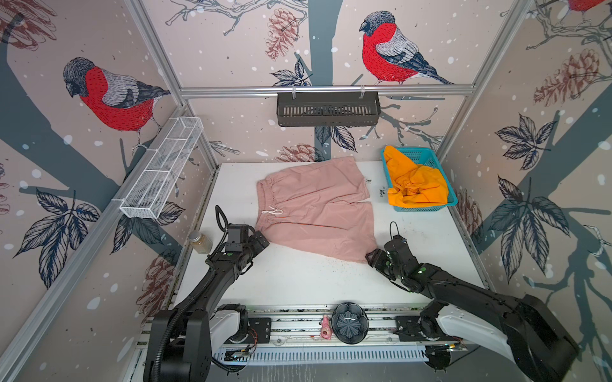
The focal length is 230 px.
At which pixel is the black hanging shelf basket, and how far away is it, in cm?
(361, 108), 95.6 cm
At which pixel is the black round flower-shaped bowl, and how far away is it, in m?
(349, 322), 0.750 m
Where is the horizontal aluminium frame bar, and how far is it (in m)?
(276, 92), 0.934 m
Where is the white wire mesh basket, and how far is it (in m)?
(162, 164), 0.802 m
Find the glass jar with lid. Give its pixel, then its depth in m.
(198, 240), 0.851 m
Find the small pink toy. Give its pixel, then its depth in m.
(326, 330), 0.713 m
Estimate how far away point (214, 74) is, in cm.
90.4
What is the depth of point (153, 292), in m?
0.81
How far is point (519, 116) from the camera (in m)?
0.73
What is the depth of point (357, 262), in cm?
88.7
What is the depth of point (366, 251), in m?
0.90
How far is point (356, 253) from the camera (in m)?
0.88
